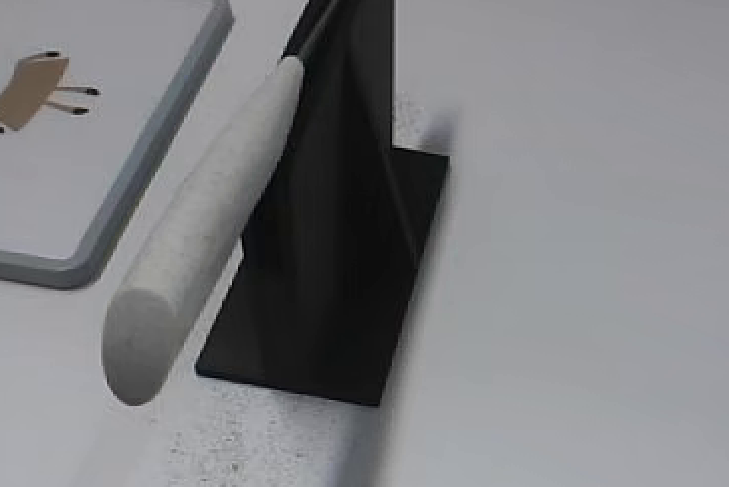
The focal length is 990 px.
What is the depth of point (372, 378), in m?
0.415
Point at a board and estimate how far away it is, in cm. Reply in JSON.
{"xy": [13, 124], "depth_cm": 48.5}
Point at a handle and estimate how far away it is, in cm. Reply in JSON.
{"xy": [152, 316], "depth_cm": 24.8}
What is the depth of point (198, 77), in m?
0.527
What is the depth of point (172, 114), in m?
0.502
